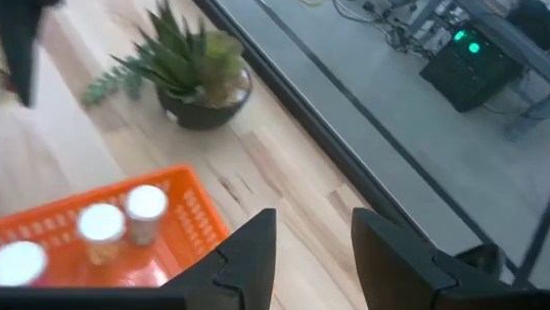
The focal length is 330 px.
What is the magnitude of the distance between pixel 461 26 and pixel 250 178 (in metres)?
2.66

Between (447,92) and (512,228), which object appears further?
(447,92)

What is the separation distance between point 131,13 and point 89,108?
0.18 m

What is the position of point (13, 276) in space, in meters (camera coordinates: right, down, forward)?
(-0.147, 0.068, 0.186)

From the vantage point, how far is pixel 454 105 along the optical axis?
8.306 feet

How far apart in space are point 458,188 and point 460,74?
1.00 meters

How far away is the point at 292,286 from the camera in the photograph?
12.26 inches

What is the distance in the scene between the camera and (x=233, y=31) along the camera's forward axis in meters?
0.48

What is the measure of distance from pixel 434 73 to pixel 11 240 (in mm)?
2855

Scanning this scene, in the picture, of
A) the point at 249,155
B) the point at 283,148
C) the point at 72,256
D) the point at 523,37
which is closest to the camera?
the point at 72,256

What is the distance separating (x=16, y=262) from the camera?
0.626ft

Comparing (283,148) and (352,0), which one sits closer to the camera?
(283,148)

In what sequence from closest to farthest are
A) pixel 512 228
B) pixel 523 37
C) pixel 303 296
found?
pixel 303 296 < pixel 512 228 < pixel 523 37

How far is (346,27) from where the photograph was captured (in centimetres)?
261.9

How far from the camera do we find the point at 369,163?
1805mm

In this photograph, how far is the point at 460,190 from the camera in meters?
1.94

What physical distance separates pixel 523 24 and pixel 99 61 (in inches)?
110.46

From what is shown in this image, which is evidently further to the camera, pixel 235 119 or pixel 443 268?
pixel 235 119

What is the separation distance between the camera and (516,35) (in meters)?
2.23

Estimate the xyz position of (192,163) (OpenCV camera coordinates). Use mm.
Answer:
(-86, 9, 350)

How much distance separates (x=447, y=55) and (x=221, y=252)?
2.86 m

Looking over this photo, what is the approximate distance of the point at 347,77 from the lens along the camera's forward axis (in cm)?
222.3

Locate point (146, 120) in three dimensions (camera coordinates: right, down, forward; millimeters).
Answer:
(-137, -37, 360)
